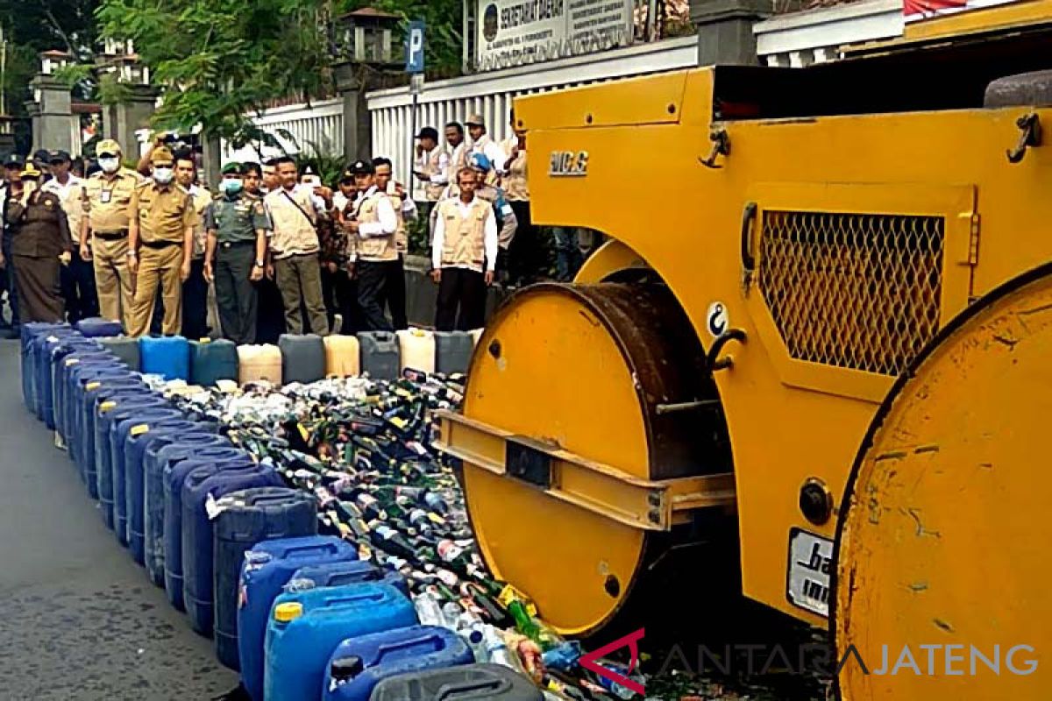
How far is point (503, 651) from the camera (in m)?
3.871
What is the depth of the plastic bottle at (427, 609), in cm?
441.0
